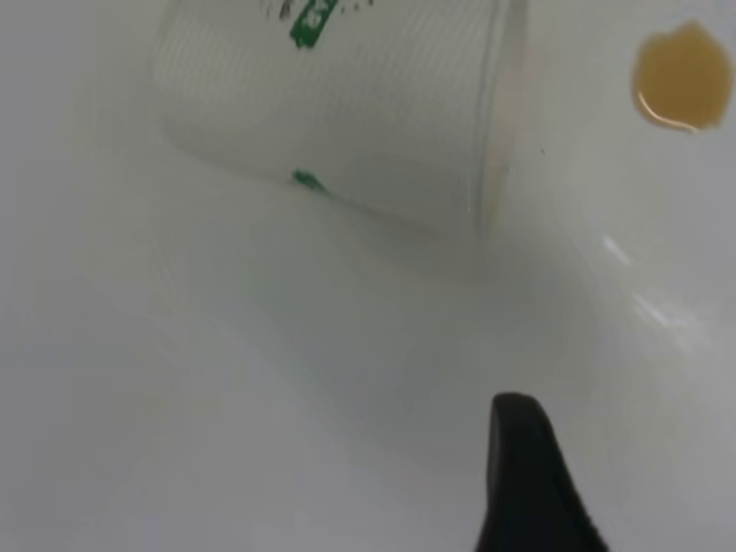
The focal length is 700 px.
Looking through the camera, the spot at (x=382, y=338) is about 0.312 metres away.
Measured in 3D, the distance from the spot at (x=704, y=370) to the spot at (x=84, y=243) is 0.277 metres.
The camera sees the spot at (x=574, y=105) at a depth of 0.294 metres.
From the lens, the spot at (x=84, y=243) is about 0.326 metres away.
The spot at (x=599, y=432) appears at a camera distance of 0.302 metres.
